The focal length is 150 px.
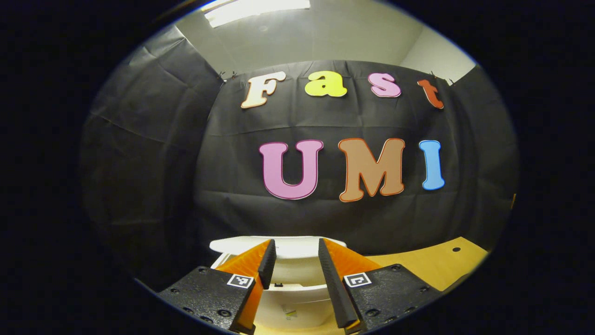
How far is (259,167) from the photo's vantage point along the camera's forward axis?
2.276ft

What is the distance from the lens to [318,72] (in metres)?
0.704

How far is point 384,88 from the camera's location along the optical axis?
582 mm

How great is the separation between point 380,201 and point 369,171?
0.166m

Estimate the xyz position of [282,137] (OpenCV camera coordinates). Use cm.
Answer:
(-7.1, -16.7, 67.7)

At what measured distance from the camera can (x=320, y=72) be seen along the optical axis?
27.60 inches

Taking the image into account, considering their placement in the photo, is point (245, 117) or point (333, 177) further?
point (245, 117)

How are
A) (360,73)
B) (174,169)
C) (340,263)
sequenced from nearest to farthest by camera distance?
(340,263) < (174,169) < (360,73)

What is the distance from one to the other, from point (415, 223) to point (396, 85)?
84.6 cm

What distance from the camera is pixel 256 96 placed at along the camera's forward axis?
76.0 cm

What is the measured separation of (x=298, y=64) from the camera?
75.6cm

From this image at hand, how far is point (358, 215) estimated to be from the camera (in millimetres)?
592

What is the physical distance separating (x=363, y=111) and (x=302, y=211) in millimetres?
608

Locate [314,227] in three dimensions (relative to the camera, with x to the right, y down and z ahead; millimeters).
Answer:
(81, 306, 630)

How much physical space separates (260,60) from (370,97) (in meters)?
1.914

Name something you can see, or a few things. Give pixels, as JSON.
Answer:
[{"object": "white desktop bin", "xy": [297, 298]}]

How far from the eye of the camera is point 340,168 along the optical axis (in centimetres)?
60.7

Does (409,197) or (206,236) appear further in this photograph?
(206,236)
